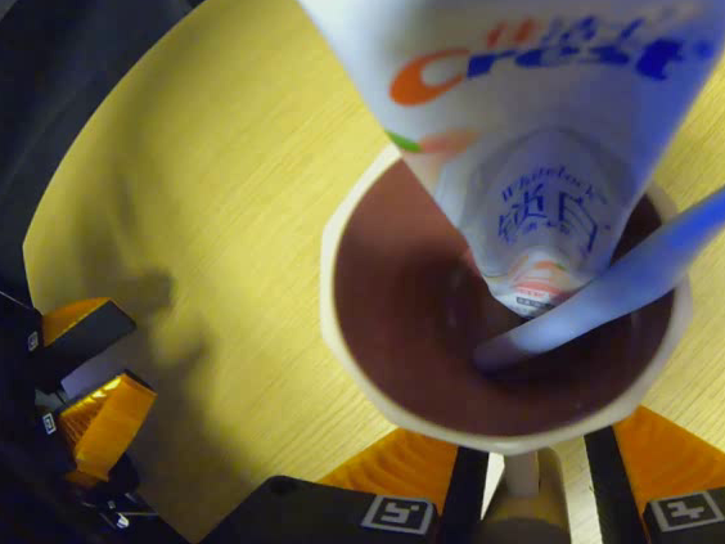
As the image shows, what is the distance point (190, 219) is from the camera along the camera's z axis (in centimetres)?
28.0

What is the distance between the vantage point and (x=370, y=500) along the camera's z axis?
8.0 centimetres

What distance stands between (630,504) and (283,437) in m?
0.194

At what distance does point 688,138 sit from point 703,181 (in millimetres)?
28

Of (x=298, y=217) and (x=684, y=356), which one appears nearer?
(x=684, y=356)

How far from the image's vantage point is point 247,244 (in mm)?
247

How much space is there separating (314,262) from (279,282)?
0.026 meters

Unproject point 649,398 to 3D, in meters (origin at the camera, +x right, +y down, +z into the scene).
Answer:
(0.114, 0.067, 0.138)

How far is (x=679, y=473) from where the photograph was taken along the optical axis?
6.5 centimetres

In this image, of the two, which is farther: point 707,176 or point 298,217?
point 298,217

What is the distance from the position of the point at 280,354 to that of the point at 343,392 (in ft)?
0.143

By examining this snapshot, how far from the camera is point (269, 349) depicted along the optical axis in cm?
22.9

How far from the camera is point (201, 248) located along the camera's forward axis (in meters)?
0.268

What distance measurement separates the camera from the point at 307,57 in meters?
0.250

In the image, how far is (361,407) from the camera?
20.0cm

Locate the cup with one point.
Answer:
(498, 318)

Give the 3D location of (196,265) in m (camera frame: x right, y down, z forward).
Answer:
(-0.117, -0.001, 0.268)

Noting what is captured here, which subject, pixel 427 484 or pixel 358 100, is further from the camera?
pixel 358 100
